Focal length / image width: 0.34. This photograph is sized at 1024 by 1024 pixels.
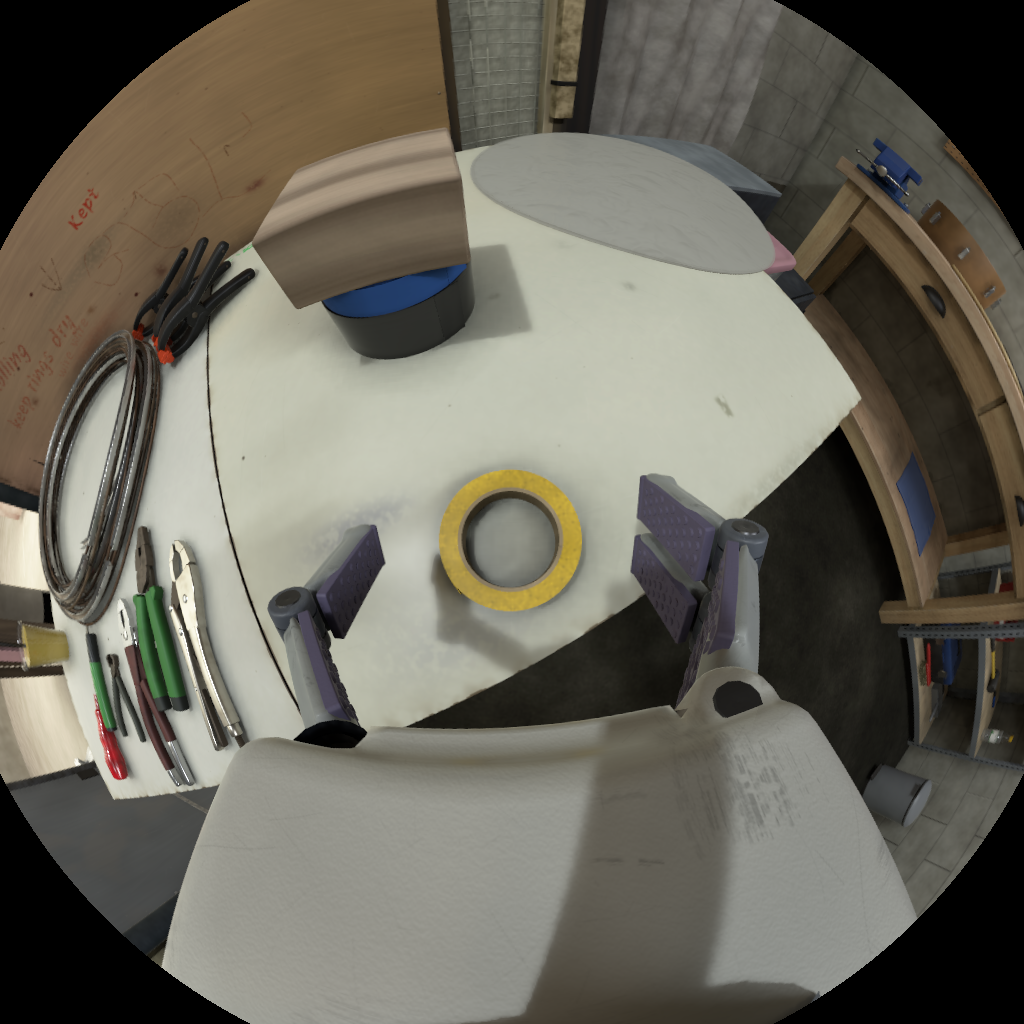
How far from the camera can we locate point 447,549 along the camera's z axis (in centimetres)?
18.6

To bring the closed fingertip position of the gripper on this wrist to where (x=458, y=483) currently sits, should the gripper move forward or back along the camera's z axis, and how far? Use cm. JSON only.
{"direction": "forward", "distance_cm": 8.1}

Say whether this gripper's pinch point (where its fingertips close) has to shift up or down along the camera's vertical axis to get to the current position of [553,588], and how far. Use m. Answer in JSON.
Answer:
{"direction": "down", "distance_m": 0.029}

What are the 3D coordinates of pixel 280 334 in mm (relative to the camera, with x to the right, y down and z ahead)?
(-213, -164, 240)

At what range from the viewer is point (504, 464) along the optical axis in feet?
0.702

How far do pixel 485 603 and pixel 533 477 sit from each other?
74 mm

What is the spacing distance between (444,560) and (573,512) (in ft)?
0.248

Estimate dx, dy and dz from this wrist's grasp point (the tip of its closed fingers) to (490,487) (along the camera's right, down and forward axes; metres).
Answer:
(-0.011, -0.026, 0.063)

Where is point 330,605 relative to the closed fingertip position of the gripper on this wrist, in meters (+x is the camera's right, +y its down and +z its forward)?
(-0.052, 0.015, -0.040)

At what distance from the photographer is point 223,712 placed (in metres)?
0.164

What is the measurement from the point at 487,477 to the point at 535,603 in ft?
0.244

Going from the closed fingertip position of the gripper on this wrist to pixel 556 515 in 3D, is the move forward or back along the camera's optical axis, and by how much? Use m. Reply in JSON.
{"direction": "forward", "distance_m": 0.060}

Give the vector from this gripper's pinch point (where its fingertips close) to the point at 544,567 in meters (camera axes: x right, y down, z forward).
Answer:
(0.020, 0.021, 0.071)

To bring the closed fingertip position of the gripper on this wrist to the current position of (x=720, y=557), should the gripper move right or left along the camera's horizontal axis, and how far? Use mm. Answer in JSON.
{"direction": "right", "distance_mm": 59}

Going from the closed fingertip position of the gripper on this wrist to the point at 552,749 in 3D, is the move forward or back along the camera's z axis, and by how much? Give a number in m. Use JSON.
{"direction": "back", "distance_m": 0.094}

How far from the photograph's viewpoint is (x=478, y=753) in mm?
35

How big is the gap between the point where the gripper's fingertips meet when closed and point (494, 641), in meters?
0.090

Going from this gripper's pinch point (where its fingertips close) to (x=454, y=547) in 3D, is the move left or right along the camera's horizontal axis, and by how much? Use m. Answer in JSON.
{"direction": "left", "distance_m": 0.030}

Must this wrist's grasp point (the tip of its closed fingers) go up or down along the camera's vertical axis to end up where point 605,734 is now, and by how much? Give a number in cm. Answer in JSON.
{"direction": "down", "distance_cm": 1.7}

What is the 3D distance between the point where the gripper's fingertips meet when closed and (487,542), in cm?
7.6
